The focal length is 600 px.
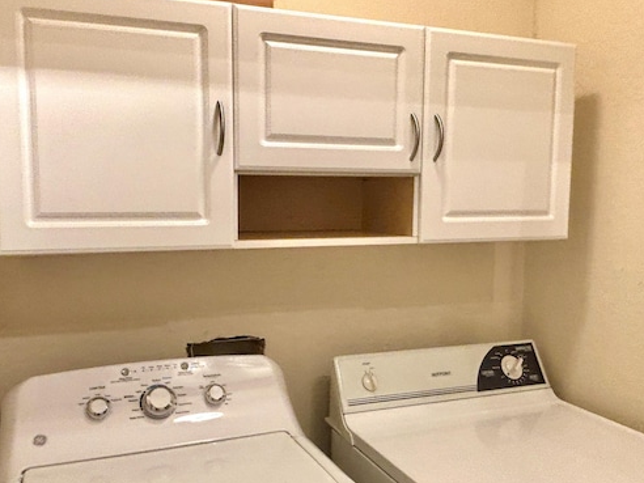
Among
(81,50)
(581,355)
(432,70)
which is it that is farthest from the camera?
(581,355)

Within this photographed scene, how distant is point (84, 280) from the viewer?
155 centimetres

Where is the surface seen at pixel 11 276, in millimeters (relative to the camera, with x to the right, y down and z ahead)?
(-785, 90, 1489)

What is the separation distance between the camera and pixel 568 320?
1921 millimetres

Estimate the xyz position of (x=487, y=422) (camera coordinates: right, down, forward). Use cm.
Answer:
(47, 51, 168)

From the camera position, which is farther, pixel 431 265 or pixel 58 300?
pixel 431 265

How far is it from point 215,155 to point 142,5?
0.34m

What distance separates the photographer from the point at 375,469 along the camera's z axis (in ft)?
4.79

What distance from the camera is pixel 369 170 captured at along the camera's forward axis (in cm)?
147

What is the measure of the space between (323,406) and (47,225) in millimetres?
1000

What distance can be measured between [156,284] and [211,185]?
44 cm

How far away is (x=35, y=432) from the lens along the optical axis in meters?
1.30

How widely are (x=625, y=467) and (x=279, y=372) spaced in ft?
2.84

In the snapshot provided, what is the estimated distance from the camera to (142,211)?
1.28 metres

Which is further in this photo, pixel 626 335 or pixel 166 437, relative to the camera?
pixel 626 335

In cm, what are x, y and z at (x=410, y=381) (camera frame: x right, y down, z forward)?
(26, 41, 173)

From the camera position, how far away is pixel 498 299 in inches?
81.8

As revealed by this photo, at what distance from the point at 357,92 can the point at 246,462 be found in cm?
90

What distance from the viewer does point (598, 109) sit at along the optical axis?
5.91 feet

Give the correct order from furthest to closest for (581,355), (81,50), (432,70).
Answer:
(581,355) → (432,70) → (81,50)

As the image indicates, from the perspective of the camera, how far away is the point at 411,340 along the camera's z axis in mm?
1949

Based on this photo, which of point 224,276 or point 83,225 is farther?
point 224,276

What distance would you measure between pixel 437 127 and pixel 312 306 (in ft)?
2.13
